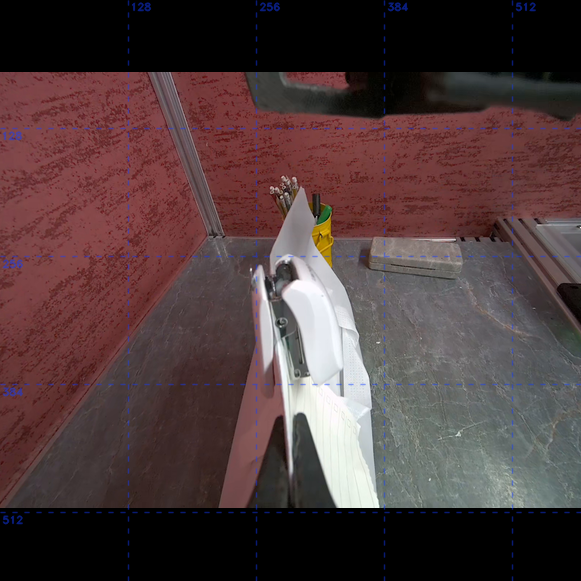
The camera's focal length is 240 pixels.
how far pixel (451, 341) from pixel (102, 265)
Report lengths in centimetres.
57.6 cm
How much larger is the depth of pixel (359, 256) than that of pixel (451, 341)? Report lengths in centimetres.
16.8 cm
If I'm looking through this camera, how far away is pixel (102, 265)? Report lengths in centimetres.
41.5 cm
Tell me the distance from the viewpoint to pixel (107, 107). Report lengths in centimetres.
41.4 cm
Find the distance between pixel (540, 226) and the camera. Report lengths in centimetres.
52.8 cm
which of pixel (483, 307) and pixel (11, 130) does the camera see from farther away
Pixel (483, 307)
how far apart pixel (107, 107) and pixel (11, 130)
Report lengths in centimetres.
16.2 cm
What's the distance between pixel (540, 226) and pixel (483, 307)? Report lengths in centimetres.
29.4 cm
